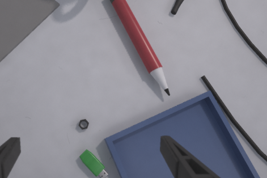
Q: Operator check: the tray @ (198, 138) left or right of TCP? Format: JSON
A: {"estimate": "right"}
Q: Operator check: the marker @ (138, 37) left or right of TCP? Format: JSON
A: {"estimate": "right"}
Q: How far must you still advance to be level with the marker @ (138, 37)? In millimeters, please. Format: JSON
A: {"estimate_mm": 137}
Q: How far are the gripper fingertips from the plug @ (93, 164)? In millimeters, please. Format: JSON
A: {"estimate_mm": 100}
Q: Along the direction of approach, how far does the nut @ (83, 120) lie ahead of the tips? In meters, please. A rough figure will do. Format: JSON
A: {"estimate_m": 0.10}
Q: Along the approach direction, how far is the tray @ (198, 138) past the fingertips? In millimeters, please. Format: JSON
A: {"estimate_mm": 98}
